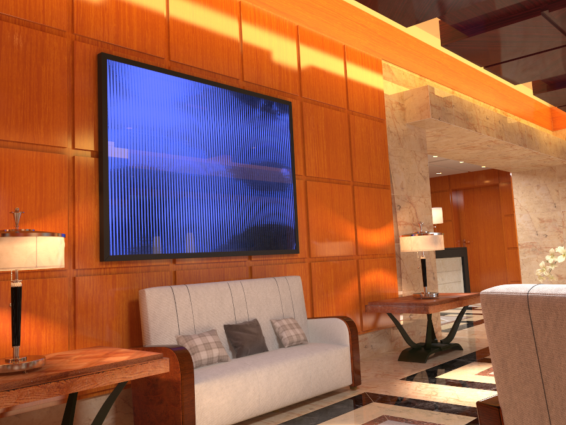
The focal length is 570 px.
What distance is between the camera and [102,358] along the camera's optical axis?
3.10m

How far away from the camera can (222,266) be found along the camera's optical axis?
4683 mm

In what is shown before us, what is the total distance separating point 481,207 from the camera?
1453cm

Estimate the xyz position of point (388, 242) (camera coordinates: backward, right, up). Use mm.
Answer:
(-6543, 1217, -346)

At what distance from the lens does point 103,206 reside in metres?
3.85

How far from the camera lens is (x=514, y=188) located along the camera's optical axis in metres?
12.3

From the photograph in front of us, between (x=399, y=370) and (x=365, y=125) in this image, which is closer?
(x=399, y=370)

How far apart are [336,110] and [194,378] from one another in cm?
345

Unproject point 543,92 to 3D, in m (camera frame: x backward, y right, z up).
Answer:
(-8.06, 3.76, 1.73)

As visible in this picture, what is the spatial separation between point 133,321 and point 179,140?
1.39 m

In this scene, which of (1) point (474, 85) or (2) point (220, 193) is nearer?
(2) point (220, 193)

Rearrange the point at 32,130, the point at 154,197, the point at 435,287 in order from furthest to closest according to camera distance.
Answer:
the point at 435,287, the point at 154,197, the point at 32,130

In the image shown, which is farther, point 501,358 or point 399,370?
point 399,370

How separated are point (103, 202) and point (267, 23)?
2523 millimetres

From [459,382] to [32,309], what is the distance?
131 inches

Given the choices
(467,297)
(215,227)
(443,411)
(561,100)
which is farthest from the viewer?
(561,100)

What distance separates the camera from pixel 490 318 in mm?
1837

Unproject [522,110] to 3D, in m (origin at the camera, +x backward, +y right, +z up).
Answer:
(-10.51, 4.51, 1.91)

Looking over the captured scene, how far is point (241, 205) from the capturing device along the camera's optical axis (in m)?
4.80

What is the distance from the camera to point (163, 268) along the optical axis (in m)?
4.26

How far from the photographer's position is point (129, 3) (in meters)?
4.21

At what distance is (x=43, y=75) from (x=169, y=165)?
3.53 feet

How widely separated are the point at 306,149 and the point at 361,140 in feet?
3.24
